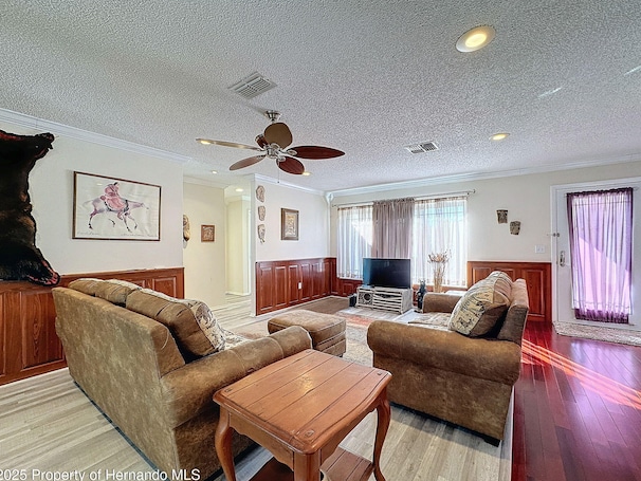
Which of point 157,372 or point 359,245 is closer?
point 157,372

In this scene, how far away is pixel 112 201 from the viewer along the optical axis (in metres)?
3.24

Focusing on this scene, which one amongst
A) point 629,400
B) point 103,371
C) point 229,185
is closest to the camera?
point 103,371

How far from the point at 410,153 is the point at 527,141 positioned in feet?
4.32

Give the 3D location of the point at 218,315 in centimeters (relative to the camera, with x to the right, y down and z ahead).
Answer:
(-185, 137, 493)

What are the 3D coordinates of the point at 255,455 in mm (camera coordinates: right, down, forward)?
(-402, 1328, 1669)

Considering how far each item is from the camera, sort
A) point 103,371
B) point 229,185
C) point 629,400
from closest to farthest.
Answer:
point 103,371 < point 629,400 < point 229,185

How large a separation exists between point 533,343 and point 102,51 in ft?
16.9

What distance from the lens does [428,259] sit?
5334 mm

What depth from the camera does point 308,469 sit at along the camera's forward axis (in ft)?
3.05

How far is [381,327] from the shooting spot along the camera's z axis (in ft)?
6.84

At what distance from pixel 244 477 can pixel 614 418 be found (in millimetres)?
2635

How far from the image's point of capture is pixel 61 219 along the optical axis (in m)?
2.91

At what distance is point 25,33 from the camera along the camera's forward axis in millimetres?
1605

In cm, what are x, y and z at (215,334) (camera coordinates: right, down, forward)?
(-61, 55, 158)

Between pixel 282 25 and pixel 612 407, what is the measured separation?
3599 mm

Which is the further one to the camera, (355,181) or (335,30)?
(355,181)

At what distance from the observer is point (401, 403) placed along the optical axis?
6.77 ft

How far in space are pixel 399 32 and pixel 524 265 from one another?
444 cm

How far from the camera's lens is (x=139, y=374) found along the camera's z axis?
143 centimetres

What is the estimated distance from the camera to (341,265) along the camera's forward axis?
6.49 m

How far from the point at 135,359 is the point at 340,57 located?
215 centimetres

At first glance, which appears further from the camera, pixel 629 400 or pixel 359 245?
pixel 359 245
